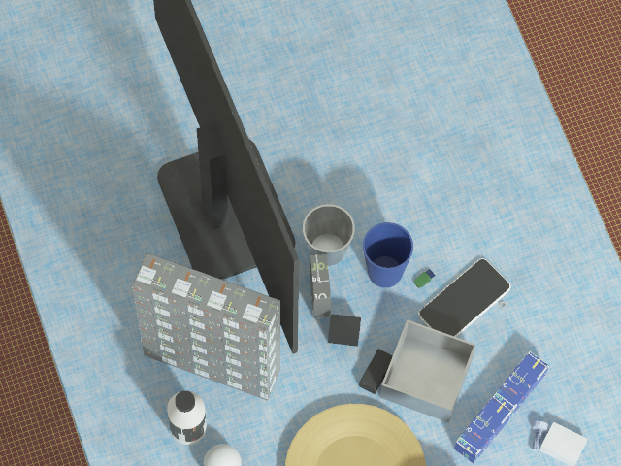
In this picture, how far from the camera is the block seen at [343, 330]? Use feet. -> 11.8
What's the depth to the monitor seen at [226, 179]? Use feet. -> 11.6
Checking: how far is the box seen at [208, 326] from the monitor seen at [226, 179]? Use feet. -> 0.9
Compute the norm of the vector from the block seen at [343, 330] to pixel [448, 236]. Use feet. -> 0.8
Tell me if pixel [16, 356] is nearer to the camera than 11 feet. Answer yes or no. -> no
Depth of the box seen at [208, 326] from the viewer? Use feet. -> 11.1
